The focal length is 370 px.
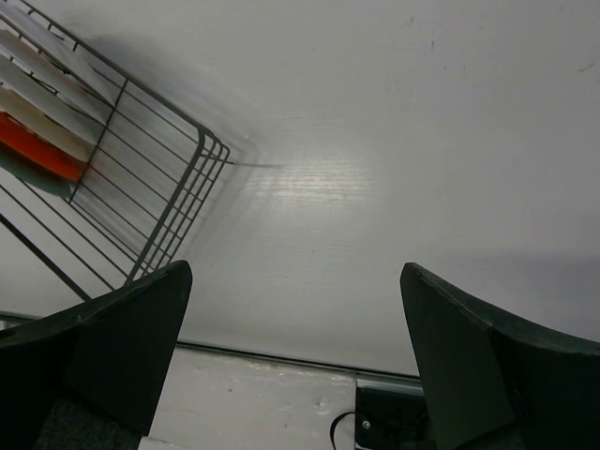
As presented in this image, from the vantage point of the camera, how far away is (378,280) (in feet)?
1.405

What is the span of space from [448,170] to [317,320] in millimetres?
234

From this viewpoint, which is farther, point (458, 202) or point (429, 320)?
point (458, 202)

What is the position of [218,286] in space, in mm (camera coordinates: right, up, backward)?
(-113, -86, -499)

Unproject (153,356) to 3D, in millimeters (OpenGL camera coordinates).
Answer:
(-47, -42, -116)

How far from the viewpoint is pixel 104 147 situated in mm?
538

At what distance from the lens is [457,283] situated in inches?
15.76

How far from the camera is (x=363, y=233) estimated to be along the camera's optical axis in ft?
1.410

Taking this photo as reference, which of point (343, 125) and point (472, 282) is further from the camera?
point (343, 125)

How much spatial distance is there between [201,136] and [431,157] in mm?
287

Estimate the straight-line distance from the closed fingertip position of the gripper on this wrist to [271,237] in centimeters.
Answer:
32.2

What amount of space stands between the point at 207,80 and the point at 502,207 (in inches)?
15.42

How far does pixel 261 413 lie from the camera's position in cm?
48.4

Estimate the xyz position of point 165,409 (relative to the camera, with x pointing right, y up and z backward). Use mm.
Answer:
(-198, -270, -531)

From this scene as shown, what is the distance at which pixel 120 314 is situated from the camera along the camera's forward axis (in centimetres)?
9.7

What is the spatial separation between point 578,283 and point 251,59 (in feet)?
1.466

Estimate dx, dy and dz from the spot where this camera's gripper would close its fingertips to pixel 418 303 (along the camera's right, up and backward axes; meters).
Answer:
(0.045, -0.008, 0.025)

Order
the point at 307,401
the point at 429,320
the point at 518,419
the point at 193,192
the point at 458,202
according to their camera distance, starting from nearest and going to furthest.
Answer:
the point at 518,419 < the point at 429,320 < the point at 458,202 < the point at 307,401 < the point at 193,192

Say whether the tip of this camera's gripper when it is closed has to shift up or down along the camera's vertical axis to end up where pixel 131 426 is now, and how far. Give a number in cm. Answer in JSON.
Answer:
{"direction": "down", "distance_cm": 3.8}

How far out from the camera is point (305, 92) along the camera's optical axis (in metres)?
0.445

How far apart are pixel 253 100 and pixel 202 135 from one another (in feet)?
0.262

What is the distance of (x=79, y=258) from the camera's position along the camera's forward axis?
0.564 m

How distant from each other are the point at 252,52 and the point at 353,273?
30.3 cm

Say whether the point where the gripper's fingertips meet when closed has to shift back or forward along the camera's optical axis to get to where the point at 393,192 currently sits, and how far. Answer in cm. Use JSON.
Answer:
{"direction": "forward", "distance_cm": 26.7}

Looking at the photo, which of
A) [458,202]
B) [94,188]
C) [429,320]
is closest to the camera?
[429,320]

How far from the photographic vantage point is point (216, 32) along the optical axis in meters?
0.481

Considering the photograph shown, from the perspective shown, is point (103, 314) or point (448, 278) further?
point (448, 278)
